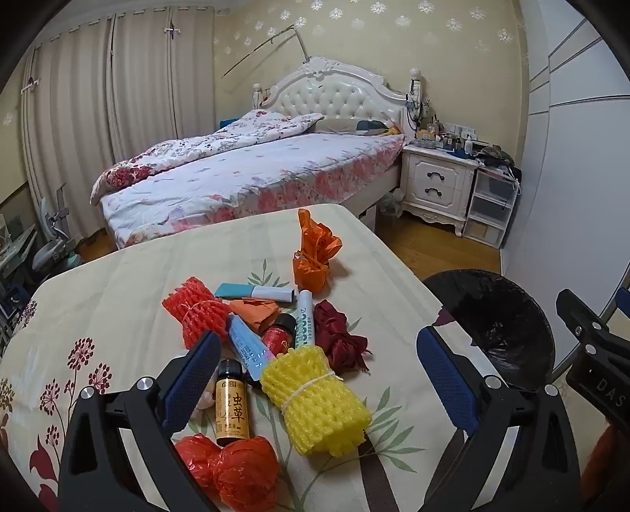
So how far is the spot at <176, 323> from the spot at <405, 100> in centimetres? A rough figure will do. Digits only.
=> 206
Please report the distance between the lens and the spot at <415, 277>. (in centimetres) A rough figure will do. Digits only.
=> 27
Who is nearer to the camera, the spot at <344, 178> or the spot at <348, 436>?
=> spot at <348, 436>
